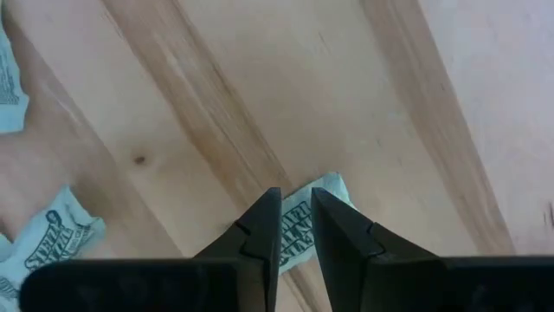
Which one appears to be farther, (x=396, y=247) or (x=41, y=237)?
(x=41, y=237)

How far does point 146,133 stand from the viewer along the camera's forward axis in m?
0.111

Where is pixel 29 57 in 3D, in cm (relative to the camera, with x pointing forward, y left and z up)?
(10.5, 9.2, 3.6)

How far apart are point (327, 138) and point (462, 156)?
0.181 feet

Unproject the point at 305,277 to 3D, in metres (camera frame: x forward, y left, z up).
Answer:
(0.126, -0.014, -0.055)

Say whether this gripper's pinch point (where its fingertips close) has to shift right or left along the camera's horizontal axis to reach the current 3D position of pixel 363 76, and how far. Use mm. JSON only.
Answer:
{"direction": "right", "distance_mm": 23}

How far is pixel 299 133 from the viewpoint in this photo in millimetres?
111

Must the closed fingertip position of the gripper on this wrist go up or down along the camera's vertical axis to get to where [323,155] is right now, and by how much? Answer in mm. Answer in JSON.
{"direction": "up", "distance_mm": 18}

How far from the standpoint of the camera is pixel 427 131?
110 millimetres

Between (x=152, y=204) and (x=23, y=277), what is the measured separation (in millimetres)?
66

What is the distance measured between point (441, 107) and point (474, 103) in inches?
0.51

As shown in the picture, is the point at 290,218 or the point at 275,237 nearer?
the point at 275,237

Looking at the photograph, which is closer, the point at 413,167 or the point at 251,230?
the point at 251,230

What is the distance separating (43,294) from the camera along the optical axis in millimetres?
36

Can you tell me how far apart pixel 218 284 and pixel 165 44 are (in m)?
0.094

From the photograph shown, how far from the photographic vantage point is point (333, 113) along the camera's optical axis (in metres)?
0.109

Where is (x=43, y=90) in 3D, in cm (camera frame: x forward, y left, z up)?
(10.7, 8.9, 2.4)

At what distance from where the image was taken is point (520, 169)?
113 mm

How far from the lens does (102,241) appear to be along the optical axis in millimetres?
123

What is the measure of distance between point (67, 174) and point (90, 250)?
0.117 ft

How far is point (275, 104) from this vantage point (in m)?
0.108

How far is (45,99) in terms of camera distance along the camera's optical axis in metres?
0.108

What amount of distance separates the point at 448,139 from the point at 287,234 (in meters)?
0.075

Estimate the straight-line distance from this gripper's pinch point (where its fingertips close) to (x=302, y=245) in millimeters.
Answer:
22

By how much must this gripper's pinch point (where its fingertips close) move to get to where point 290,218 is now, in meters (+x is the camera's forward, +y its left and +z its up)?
(0.007, 0.004, -0.008)
